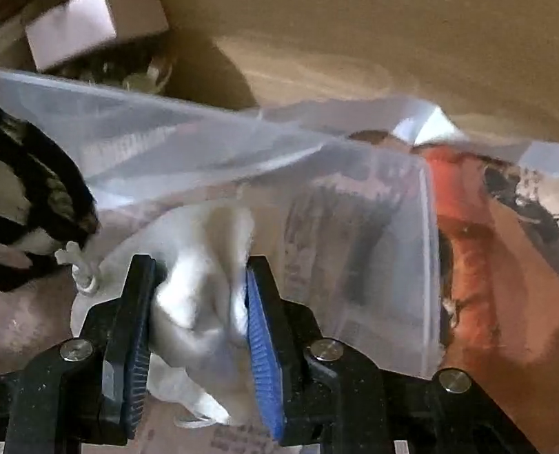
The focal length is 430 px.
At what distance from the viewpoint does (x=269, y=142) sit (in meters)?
0.191

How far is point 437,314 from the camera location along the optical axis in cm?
13.4

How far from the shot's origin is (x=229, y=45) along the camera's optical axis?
0.281 meters

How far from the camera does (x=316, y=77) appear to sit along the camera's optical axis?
0.283 metres

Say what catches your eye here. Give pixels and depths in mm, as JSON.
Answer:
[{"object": "small box", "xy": [95, 21], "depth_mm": 210}]

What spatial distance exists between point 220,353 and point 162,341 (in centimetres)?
1.7

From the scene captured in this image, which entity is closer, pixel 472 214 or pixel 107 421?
pixel 107 421

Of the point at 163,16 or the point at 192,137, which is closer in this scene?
the point at 192,137

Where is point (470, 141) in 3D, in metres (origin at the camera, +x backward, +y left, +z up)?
(-0.273, -0.136, 0.054)

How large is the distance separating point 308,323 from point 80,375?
0.050m

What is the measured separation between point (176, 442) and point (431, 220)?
0.444 ft

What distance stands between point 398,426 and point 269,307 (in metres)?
0.040

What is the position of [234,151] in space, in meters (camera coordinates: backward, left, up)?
(-0.212, 0.022, 0.038)

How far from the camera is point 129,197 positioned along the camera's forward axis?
235 millimetres

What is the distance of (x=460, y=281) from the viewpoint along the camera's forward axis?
9.03 inches

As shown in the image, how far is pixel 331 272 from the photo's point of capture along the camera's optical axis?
22.6 cm

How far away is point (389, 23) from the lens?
0.239 meters

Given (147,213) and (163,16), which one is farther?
(163,16)
